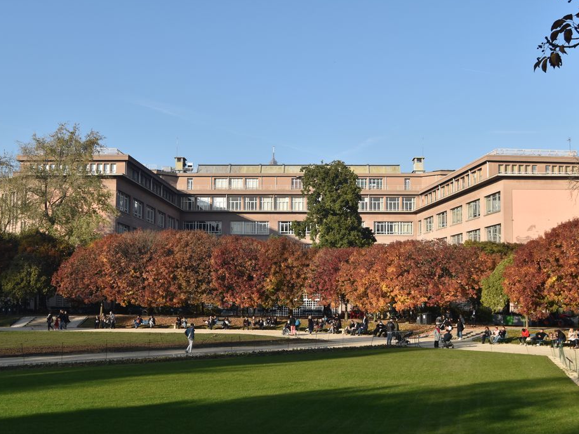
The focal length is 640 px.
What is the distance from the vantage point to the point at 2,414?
1550 cm

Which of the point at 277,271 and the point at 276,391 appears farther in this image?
the point at 277,271

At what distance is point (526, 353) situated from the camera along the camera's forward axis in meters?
35.5

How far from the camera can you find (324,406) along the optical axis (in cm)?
1674

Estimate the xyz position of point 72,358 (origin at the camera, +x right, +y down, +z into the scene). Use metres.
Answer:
(-10.43, 6.81, 30.76)

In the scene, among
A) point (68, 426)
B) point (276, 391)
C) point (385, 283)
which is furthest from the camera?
point (385, 283)

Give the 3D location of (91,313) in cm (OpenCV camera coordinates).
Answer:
(-2126, 1041, 6895)

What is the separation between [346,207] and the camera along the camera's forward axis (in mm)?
76358

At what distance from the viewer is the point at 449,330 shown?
43.0 metres

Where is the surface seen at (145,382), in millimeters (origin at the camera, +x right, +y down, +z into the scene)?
(-4813, 5533, 21390)

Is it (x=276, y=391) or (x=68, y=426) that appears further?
(x=276, y=391)

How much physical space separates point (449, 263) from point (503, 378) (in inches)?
1249

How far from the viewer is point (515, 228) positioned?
241 feet

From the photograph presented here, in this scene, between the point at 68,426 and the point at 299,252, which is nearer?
the point at 68,426

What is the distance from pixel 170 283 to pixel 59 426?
4594cm

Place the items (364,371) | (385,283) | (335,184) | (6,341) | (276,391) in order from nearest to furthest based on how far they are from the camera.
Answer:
(276,391), (364,371), (6,341), (385,283), (335,184)

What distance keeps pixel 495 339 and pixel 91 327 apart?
114 ft

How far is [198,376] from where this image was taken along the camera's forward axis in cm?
2324

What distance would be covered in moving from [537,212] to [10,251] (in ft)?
188

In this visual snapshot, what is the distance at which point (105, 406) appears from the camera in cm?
1672

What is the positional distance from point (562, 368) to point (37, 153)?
57.4 meters

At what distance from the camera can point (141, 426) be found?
560 inches

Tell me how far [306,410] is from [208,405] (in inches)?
103
